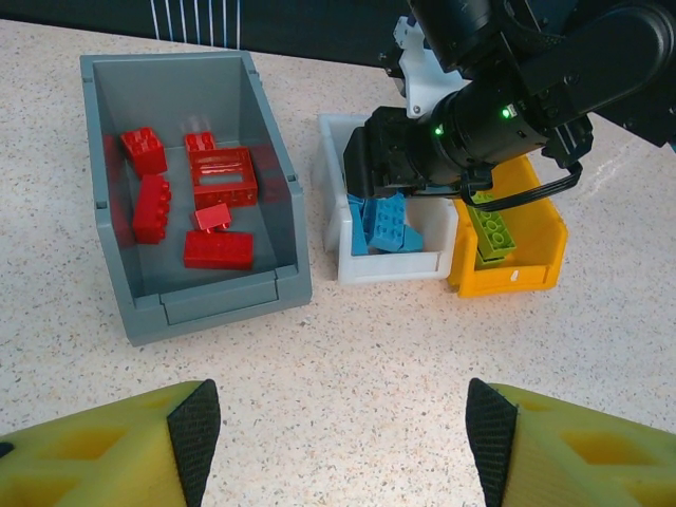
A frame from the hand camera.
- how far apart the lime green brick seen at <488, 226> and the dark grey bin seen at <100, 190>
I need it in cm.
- Best guess: 37.3 centimeters.
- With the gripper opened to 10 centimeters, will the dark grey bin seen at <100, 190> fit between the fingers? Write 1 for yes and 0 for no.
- 0
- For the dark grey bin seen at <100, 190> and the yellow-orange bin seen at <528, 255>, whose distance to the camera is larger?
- The yellow-orange bin, it's more distant.
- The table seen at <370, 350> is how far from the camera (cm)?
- It's 39.9 centimeters away.
